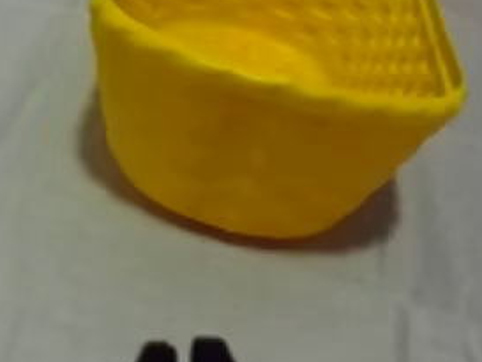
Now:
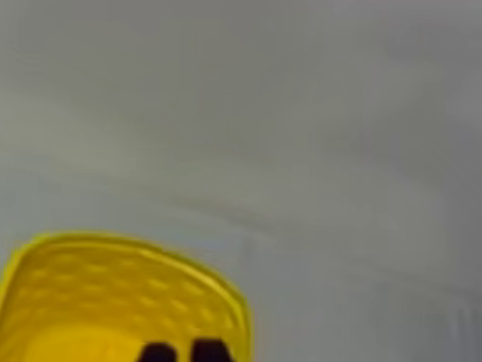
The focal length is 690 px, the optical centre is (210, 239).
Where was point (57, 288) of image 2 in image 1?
out of view
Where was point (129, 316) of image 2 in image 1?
[274, 11]
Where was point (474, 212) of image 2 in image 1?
out of view
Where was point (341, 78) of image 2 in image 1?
out of view
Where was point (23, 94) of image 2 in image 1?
out of view
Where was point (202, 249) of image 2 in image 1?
out of view
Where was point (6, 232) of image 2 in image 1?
out of view
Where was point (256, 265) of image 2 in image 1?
hidden
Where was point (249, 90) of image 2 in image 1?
out of view
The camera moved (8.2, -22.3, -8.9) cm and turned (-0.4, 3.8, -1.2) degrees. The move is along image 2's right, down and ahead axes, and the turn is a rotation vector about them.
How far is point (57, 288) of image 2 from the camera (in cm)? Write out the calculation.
Same point in image 1: out of view, so can't triangulate
Estimated depth ≈ 51.5 cm
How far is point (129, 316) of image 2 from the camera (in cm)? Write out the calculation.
Same point in image 1: (274, 11)
Lens distortion: too large to triangulate
Estimated depth ≈ 54.6 cm
